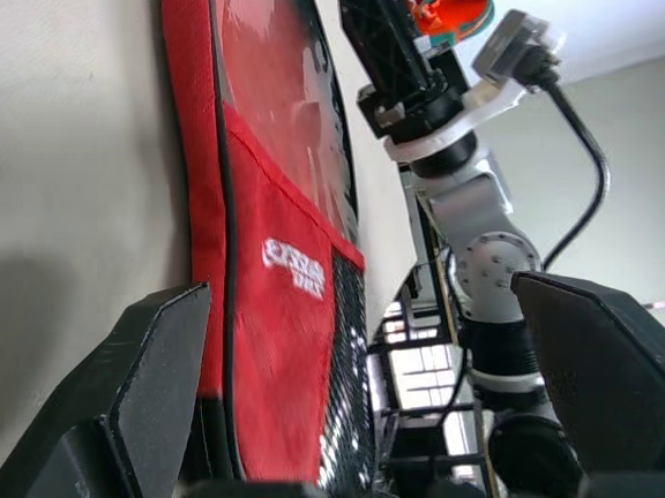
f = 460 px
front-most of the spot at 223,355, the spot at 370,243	the spot at 223,355
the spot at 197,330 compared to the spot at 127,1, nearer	the spot at 197,330
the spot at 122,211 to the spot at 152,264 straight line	1.8 cm
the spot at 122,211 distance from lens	13.1 cm
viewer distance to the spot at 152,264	13.8 cm
